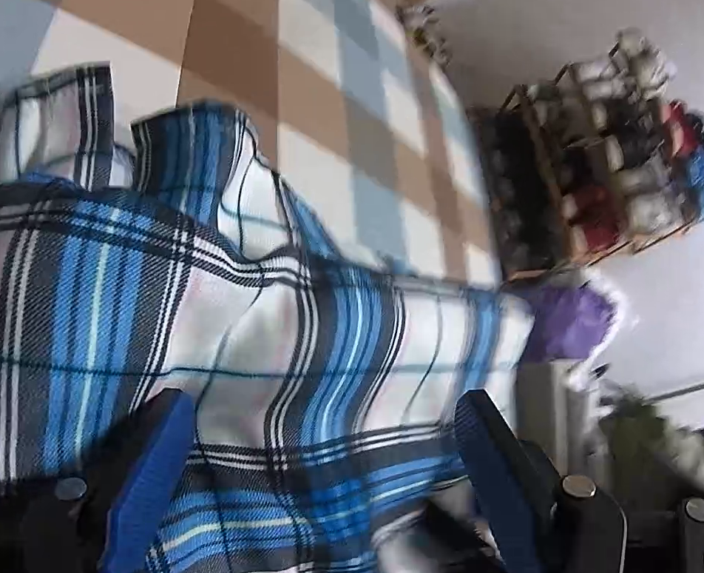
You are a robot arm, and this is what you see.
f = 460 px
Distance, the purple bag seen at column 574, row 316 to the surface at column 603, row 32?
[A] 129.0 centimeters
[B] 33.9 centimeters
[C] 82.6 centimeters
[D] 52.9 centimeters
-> [A] 129.0 centimeters
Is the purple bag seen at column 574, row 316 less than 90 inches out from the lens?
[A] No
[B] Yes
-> [B] Yes
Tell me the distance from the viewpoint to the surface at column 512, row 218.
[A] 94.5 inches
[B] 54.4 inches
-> [B] 54.4 inches
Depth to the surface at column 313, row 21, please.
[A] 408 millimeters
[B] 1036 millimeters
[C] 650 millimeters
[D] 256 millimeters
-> [D] 256 millimeters
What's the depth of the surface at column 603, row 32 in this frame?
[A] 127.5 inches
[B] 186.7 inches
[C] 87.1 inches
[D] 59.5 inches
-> [D] 59.5 inches
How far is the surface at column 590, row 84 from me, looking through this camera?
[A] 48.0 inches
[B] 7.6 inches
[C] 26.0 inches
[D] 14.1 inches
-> [A] 48.0 inches
